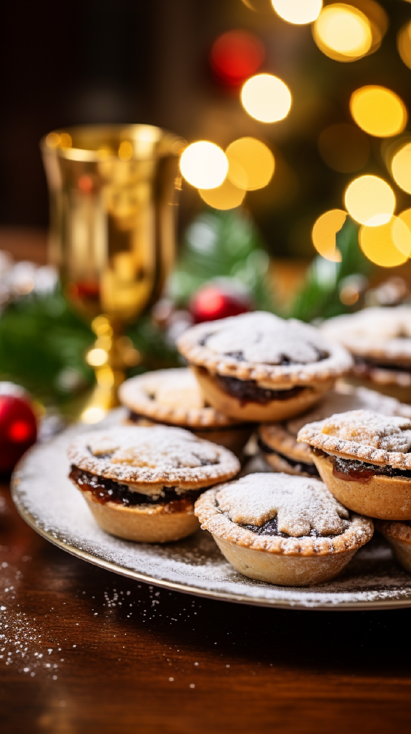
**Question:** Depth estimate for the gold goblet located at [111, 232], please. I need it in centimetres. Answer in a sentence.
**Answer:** The gold goblet located at [111, 232] has a depth from the camera of 62.4 centimetres.

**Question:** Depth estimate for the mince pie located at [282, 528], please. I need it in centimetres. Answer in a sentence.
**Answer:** The mince pie located at [282, 528] has a depth from the camera of 41.9 centimetres.

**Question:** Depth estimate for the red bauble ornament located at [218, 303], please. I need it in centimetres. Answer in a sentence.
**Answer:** The red bauble ornament located at [218, 303] has a depth from the camera of 66.4 centimetres.

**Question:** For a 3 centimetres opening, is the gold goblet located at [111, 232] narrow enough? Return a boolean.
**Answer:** false

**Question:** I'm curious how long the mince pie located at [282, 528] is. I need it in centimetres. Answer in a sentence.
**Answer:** A ruler laid along the mince pie located at [282, 528] would read about 6.7 centimetres.

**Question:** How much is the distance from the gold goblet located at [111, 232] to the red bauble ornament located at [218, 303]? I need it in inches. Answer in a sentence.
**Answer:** The distance from the gold goblet located at [111, 232] to the red bauble ornament located at [218, 303] is 3.3 inches.

